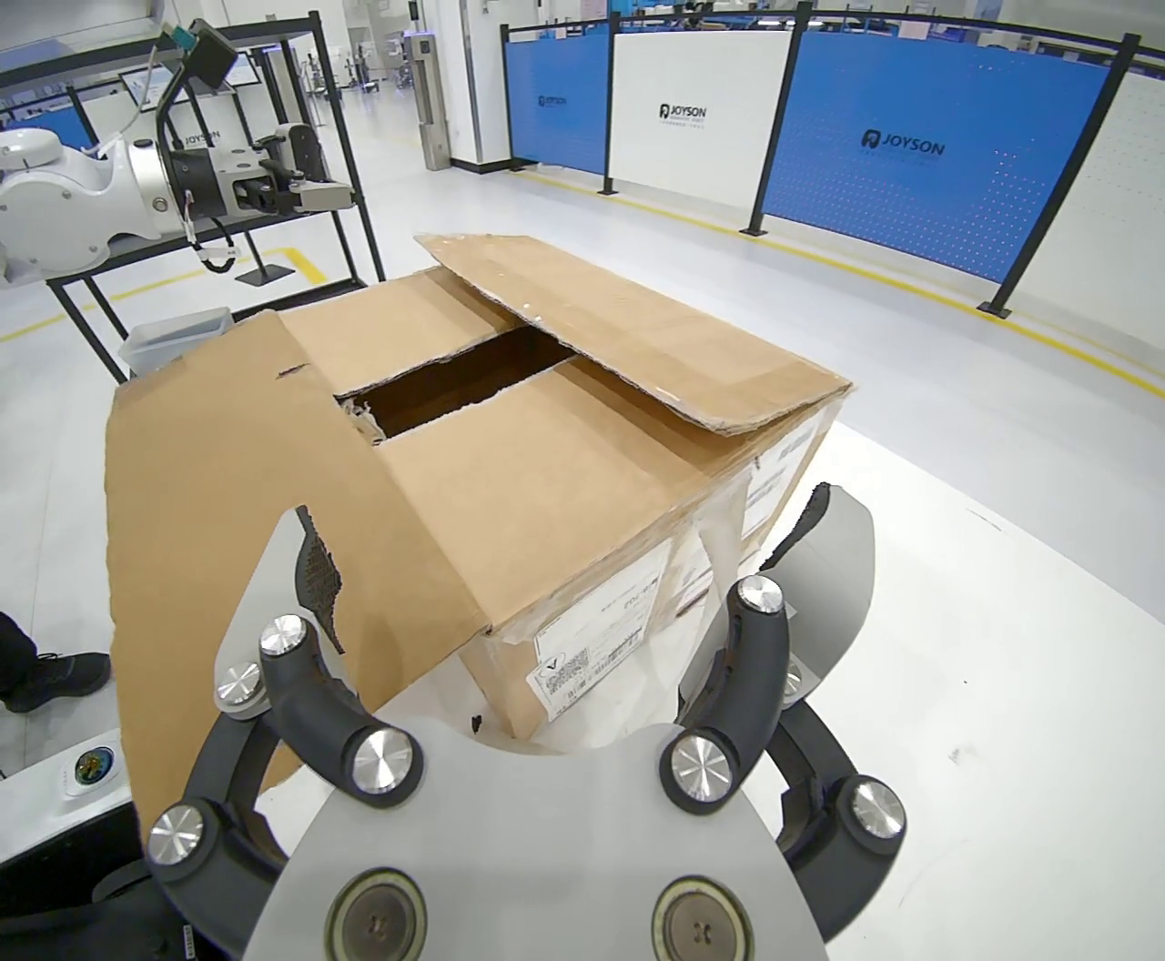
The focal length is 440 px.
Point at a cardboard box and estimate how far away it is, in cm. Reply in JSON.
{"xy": [507, 435], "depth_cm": 21.8}
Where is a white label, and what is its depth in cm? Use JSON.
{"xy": [588, 639], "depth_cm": 21.5}
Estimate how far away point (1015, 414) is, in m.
1.461
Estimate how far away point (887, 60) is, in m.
1.906
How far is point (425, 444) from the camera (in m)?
0.214
